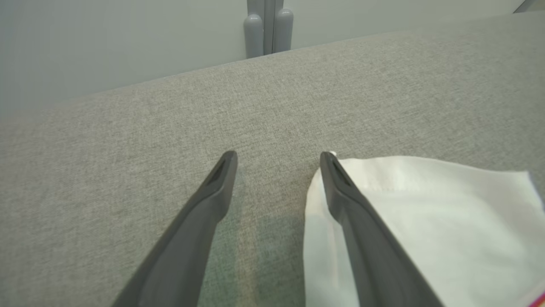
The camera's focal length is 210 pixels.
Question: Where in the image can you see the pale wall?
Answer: (107, 42)

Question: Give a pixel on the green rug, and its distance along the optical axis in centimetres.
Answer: No green rug visible

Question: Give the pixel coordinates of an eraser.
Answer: Not found

